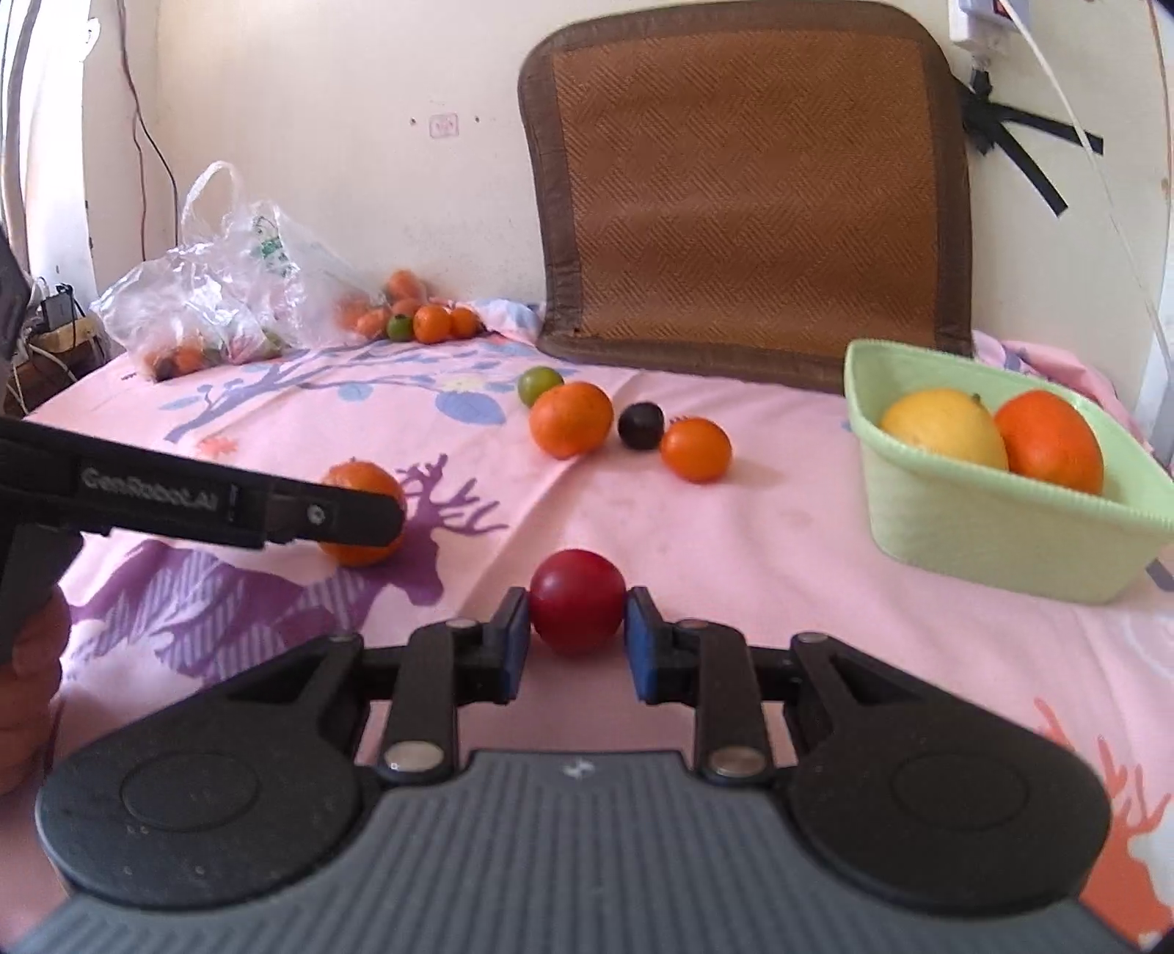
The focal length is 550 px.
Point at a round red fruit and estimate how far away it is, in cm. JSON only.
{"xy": [577, 601], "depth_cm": 13.1}
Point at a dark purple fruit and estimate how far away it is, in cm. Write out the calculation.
Pixel: (641, 425)
Endpoints: (640, 401), (640, 451)
Size in the image = 451 − 401 = 50 px
Real size ≈ 2.5 cm
Depth = focal length × real size / size in the image = 550 × 2.5 / 50 = 27.5 cm
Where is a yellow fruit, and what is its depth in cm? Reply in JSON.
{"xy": [943, 428], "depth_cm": 16.3}
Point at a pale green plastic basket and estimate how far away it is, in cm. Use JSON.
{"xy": [983, 528], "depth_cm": 15.1}
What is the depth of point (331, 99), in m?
0.469
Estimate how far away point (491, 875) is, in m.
0.039
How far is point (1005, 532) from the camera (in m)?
0.147
